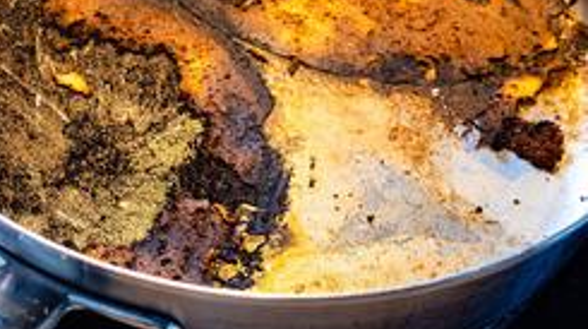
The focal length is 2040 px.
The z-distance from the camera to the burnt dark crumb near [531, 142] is 0.639 meters.
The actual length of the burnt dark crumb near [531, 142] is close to 0.021 meters.
